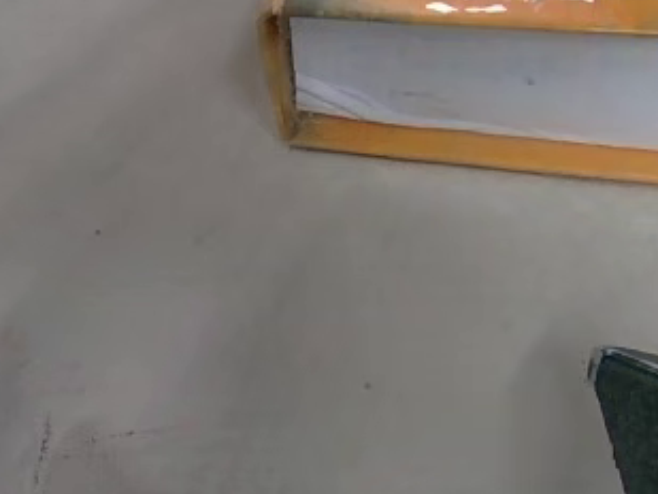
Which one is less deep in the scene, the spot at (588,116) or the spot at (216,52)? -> the spot at (588,116)
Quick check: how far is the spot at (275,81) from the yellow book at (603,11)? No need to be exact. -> 5 centimetres
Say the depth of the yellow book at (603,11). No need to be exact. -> 13 centimetres
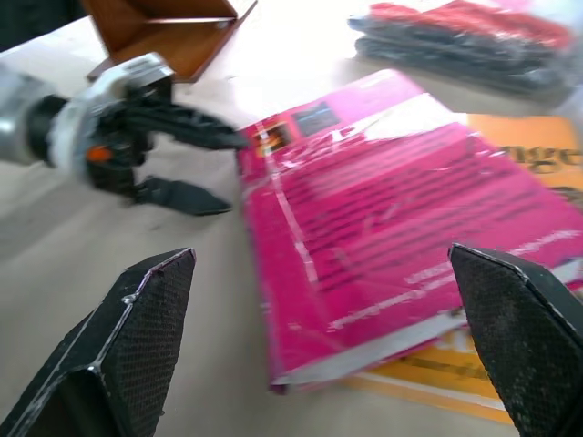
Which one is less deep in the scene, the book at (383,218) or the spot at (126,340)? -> the spot at (126,340)
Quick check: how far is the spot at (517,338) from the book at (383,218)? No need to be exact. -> 13 centimetres
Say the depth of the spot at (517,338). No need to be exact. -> 7 centimetres
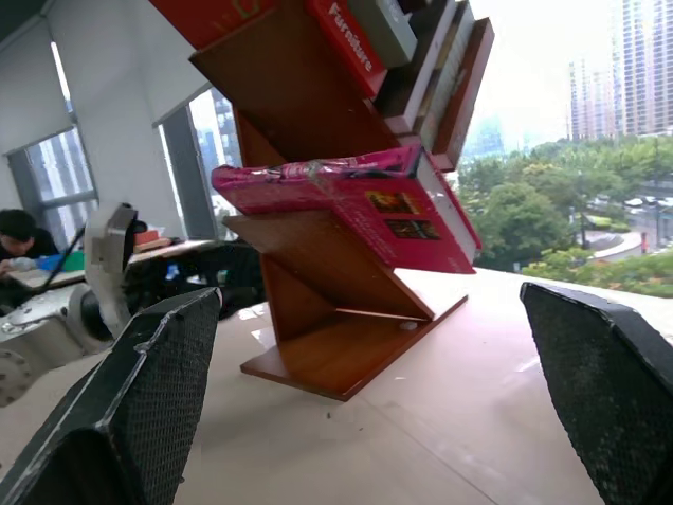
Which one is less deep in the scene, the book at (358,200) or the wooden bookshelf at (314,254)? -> the book
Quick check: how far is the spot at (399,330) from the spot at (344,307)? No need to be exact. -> 12 centimetres
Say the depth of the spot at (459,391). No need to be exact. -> 38 centimetres
